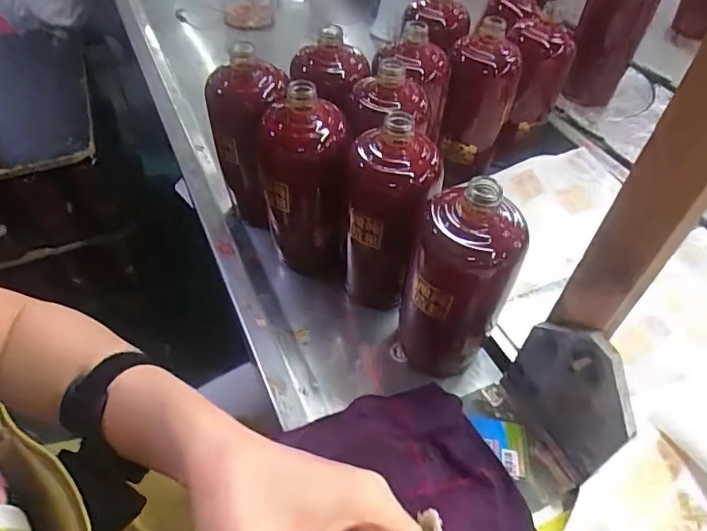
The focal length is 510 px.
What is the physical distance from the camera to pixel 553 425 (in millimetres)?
404

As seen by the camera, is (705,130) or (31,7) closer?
(705,130)

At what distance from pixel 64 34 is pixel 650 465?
1.468m

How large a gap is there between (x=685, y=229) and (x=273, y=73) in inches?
14.85

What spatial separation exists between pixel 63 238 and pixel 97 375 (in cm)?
94.1

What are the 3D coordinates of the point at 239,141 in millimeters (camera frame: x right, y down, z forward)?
(-109, -118, 490)

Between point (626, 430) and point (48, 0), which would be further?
point (48, 0)

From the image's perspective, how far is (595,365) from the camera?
0.346m

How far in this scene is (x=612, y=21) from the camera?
27.45 inches

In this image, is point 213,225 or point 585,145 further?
point 585,145

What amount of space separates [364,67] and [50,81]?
96.9 cm

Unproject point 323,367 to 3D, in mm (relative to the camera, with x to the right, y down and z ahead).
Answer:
(-28, 93, 469)

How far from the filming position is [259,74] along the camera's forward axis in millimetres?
481

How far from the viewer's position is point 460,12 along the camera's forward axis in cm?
61.5

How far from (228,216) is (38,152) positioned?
2.829 ft

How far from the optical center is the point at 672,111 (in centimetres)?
26.2

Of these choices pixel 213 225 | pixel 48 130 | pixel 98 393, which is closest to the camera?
pixel 98 393

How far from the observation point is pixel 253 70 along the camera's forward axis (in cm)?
47.9

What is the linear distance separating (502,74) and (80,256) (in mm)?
982

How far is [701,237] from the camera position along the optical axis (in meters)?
0.542

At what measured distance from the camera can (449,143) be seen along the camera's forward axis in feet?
1.982

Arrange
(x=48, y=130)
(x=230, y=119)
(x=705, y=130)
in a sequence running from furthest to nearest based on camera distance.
1. (x=48, y=130)
2. (x=230, y=119)
3. (x=705, y=130)

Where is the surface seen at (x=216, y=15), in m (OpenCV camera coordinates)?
(-0.254, -0.464, 0.952)
